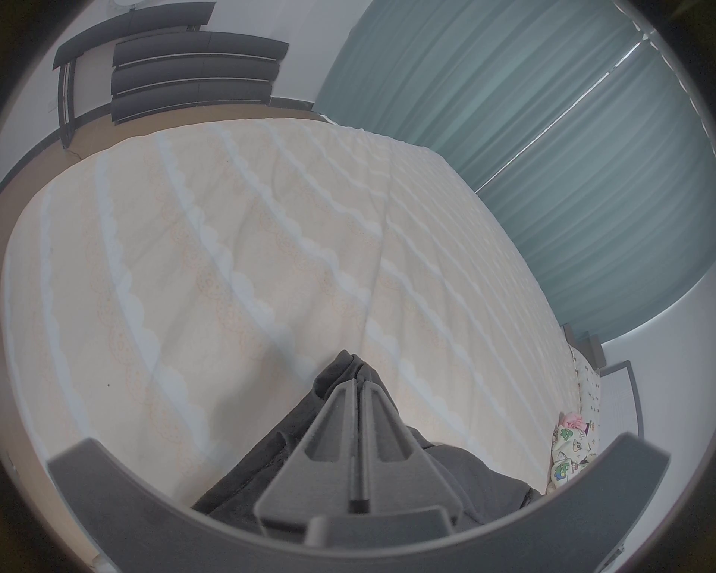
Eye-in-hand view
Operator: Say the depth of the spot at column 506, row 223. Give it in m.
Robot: Depth: 1.126 m.
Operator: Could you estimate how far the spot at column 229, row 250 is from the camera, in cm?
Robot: The depth is 14.1 cm.
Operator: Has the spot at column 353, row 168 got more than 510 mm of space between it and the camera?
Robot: No.
